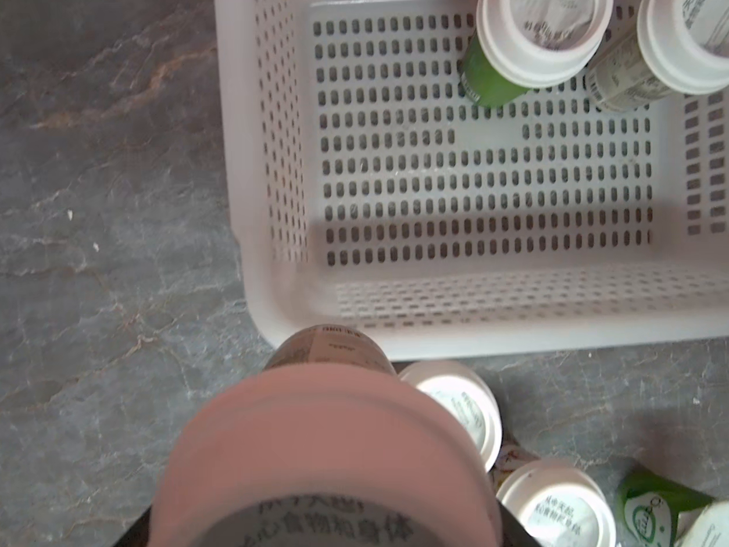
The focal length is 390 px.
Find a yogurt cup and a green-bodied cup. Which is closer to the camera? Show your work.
Yogurt cup: pixel (322, 429), depth ~ 6.4 cm
Green-bodied cup: pixel (546, 6), depth ~ 22.2 cm
Compare the depths: 6.4 < 22.2
Answer: yogurt cup
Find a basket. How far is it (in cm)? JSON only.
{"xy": [572, 333], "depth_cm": 20.0}
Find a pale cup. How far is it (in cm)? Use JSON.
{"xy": [711, 12], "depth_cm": 22.7}
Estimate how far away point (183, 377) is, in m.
0.299
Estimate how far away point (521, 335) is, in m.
0.200
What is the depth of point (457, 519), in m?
0.062
